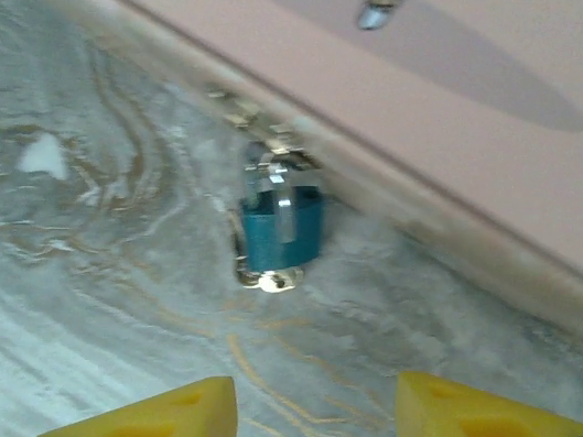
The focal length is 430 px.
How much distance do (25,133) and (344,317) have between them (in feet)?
0.490

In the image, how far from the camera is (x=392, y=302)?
0.146 m

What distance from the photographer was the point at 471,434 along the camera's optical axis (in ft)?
0.224

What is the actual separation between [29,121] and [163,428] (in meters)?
0.160

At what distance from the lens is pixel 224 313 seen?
0.156 metres

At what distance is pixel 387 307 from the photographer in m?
0.146

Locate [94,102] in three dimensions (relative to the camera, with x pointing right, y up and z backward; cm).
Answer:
(-7.9, 4.7, -17.8)

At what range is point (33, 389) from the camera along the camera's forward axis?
16.6 cm

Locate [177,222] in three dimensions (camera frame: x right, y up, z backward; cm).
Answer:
(-4.3, -0.2, -16.4)

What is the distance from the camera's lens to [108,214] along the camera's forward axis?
6.70 inches

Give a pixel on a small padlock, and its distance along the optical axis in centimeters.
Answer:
(282, 227), 12.7 centimeters

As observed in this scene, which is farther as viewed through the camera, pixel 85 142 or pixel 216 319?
pixel 85 142

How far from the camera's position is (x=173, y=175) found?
167 millimetres

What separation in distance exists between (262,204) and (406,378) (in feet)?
0.206

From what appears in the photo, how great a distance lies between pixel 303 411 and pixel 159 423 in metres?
0.086

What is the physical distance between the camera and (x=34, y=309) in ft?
0.560

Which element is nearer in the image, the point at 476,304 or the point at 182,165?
the point at 476,304

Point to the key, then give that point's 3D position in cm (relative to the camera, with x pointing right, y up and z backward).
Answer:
(271, 280), at (-0.7, -2.2, -15.4)
